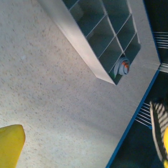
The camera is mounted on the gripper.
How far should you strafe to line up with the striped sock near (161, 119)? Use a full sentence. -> With respect to the gripper tips, the lateral displacement of the striped sock near (161, 119) is 10.6 centimeters to the right.
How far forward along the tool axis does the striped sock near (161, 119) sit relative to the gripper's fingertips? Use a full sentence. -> The forward offset of the striped sock near (161, 119) from the gripper's fingertips along the gripper's axis is 9.9 centimeters.
